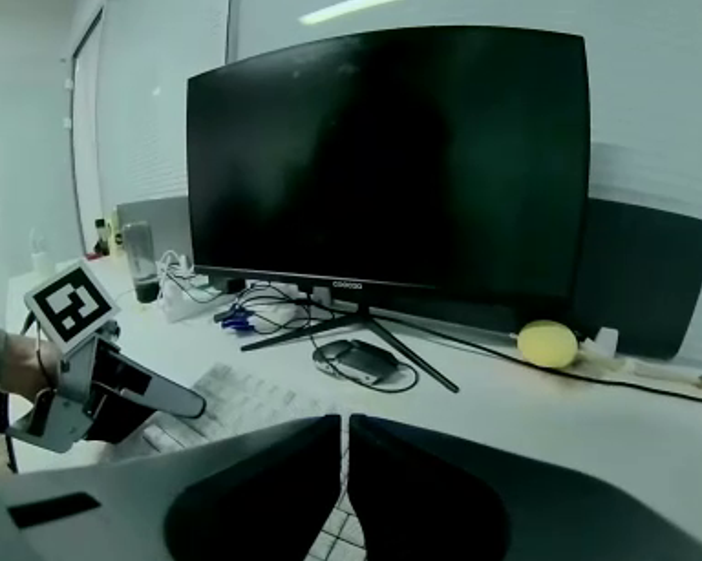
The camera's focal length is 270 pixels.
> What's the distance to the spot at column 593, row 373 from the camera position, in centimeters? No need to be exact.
About 32 cm.
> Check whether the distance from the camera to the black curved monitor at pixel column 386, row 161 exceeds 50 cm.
no
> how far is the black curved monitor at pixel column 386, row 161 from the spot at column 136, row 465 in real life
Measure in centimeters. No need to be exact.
roughly 37 cm
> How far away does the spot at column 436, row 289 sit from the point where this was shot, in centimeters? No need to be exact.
36 cm, roughly.
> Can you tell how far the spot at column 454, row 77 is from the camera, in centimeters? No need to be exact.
29 cm from the camera.
